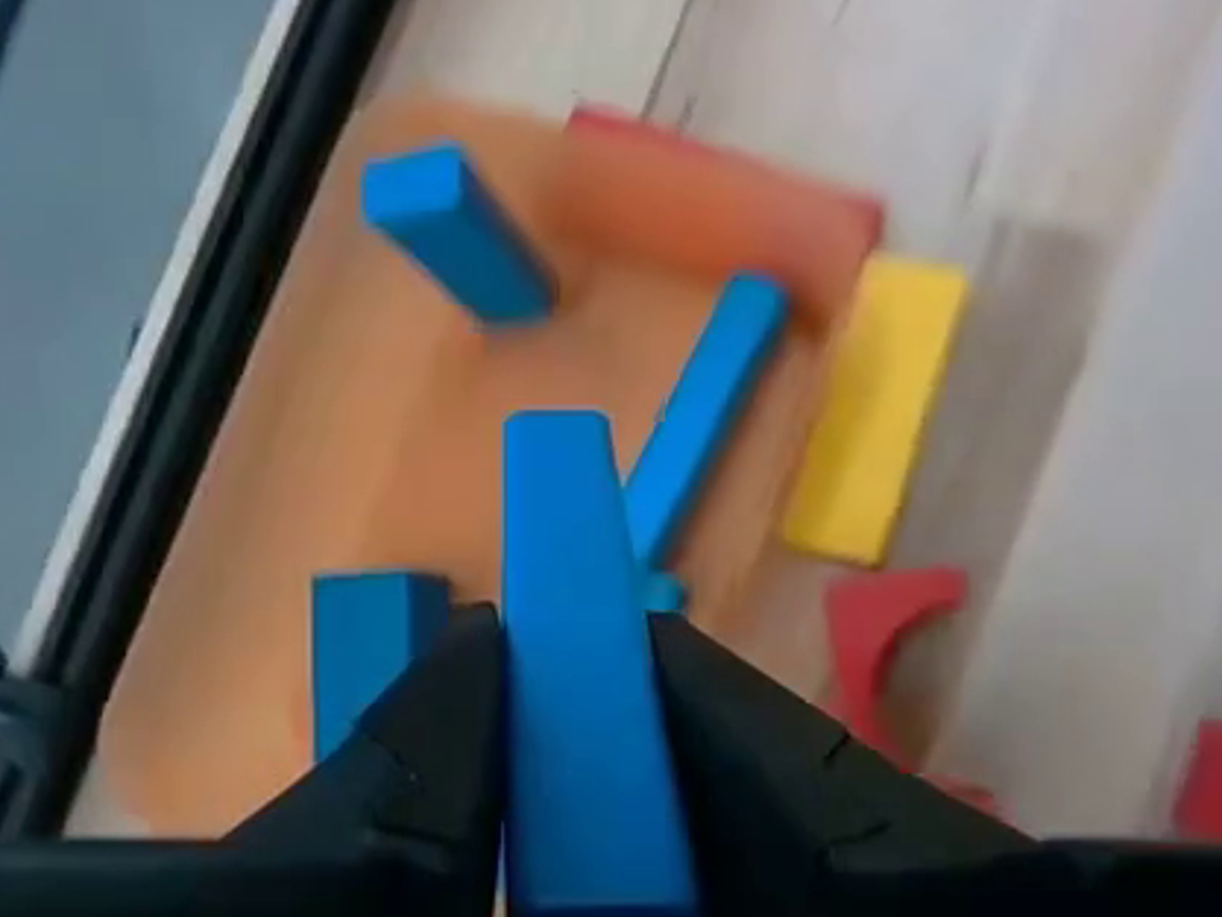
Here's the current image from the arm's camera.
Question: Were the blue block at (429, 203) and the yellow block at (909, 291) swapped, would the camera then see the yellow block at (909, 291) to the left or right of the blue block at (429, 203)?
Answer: left

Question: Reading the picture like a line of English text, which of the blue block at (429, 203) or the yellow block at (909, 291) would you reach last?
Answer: the yellow block

